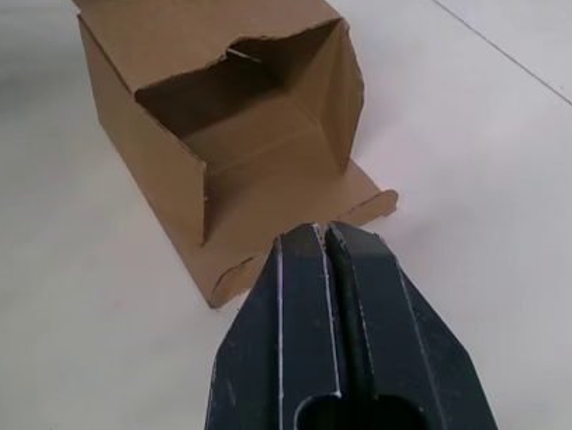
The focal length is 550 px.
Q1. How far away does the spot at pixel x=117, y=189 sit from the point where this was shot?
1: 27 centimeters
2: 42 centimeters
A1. 1: 27 centimeters

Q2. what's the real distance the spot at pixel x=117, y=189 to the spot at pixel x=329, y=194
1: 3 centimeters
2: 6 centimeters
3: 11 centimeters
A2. 3: 11 centimeters

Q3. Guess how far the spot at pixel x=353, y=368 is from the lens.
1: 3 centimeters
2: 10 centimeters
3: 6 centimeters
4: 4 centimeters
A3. 3: 6 centimeters

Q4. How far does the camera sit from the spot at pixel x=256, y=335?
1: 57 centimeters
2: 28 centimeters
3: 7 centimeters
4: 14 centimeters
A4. 3: 7 centimeters

